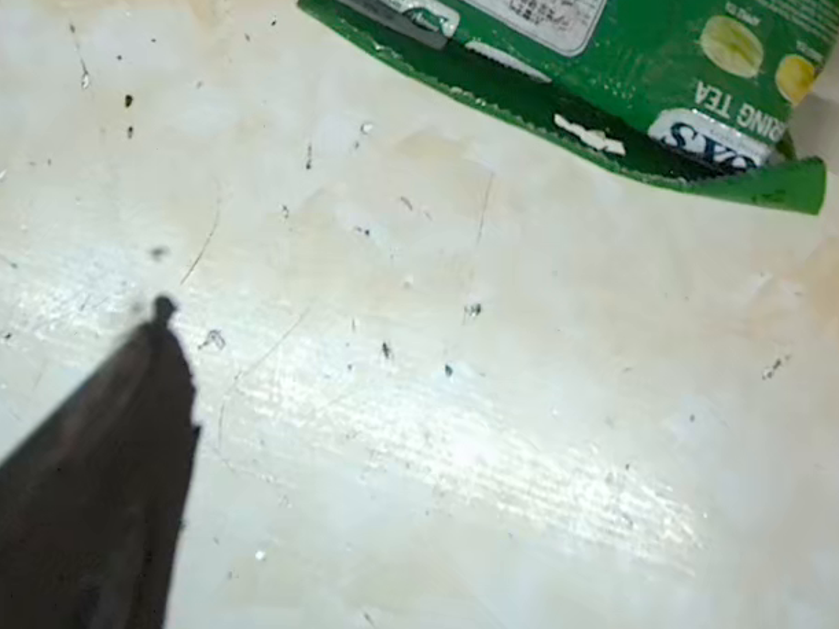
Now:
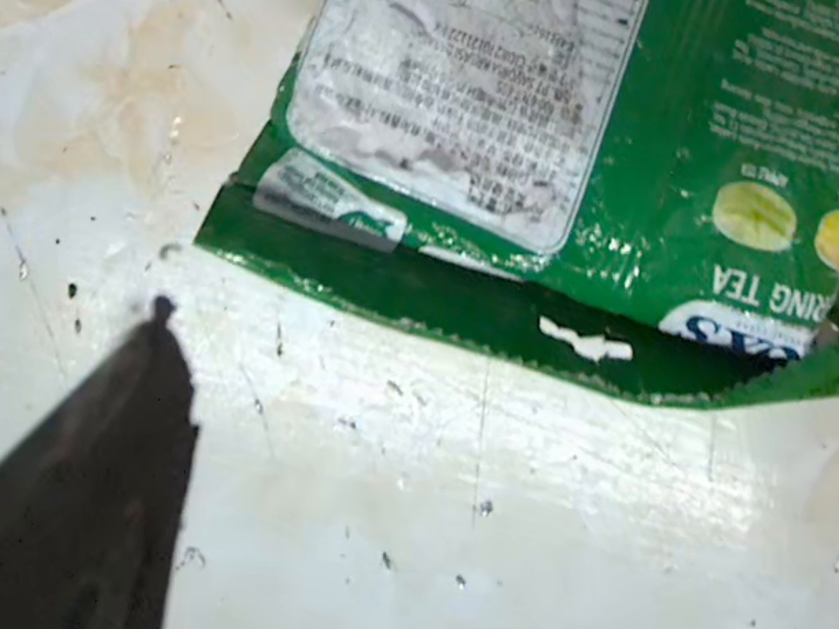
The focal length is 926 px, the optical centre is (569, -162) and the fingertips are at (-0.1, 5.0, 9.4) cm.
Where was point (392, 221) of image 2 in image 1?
[448, 18]
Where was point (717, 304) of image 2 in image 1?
[697, 112]
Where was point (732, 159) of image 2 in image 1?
out of view
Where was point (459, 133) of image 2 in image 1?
out of view
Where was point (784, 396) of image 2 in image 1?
[742, 196]
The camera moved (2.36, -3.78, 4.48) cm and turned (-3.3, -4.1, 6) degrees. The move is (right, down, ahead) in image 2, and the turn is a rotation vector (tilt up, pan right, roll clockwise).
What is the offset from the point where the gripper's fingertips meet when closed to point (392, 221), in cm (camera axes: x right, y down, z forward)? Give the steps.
In image 1: (448, 18)
Lens distortion: small
With the camera's turn undone = (448, 18) rotated by (3.3, 4.1, -6) degrees = (532, -30)
Disparity in y = -30 - 221 = -251 px
Pixels from centre = -30 - (-162) = 132 px
Depth = (focal length * move down - pixels from centre * move ahead) / disparity = (926 * (-3.78) - 132 * 4.48) / (-251) = (-3500.28 - 591.36) / (-251) = -4091.64 / (-251) = 16.3 cm
Right of the camera ≈ -3.1 cm
Down from the camera ≈ 6.3 cm
From the fingertips = (right, down, depth) - fingertips = (-3.1, 6.3, 16.3) - (-0.1, 5.0, 9.4) = (-3.0, 1.3, 6.9) cm
Between the fingers? no
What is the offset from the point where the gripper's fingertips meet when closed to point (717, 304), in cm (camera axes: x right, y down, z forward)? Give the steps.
In image 1: (697, 112)
Lens distortion: small
With the camera's turn undone = (697, 112) rotated by (3.3, 4.1, -6) degrees = (788, 40)
Disparity in y = 40 - 304 = -264 px
Pixels from centre = 40 - (-162) = 202 px
Depth = (focal length * move down - pixels from centre * move ahead) / disparity = (926 * (-3.78) - 202 * 4.48) / (-264) = (-3500.28 - 904.96) / (-264) = -4405.24 / (-264) = 16.7 cm
Right of the camera ≈ 2.7 cm
Down from the camera ≈ 7.9 cm
From the fingertips = (right, down, depth) - fingertips = (2.7, 7.9, 16.7) - (-0.1, 5.0, 9.4) = (2.8, 2.9, 7.3) cm
Between the fingers? no
